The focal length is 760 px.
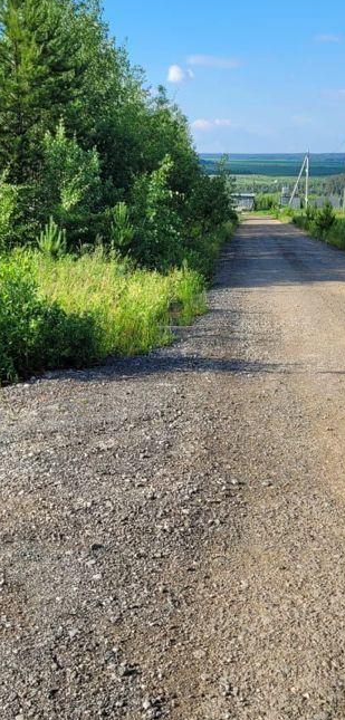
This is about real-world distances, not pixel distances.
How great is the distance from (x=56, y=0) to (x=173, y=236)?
16.3 metres

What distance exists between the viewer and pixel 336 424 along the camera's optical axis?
643 centimetres

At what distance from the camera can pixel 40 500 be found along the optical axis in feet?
15.0

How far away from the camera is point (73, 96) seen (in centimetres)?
2171

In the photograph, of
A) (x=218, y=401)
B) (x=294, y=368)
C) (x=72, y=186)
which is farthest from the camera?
(x=72, y=186)

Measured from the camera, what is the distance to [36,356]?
26.5ft

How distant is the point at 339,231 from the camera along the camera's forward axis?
123ft

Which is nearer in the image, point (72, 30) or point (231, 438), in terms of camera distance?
point (231, 438)

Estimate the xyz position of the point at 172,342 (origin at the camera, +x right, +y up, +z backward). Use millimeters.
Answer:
(-1, 247, -10393)

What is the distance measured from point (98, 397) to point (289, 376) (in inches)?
91.7

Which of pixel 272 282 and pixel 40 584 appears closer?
pixel 40 584

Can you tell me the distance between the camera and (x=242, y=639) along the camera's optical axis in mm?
3143

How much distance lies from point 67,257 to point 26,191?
20.0 ft

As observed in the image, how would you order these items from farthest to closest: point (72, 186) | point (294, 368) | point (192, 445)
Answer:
point (72, 186) > point (294, 368) > point (192, 445)

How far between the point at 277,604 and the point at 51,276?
8.49 m

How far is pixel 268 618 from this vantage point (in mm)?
3303

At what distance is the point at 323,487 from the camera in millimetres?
4981

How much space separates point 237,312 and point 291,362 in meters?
4.92

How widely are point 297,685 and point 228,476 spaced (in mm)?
2314

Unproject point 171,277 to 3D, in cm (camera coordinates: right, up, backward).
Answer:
(-2, 175, -1598)

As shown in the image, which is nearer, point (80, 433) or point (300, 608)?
point (300, 608)

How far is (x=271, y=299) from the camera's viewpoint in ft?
52.5

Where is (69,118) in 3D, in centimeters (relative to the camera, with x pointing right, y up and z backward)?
(-295, 694, -2152)
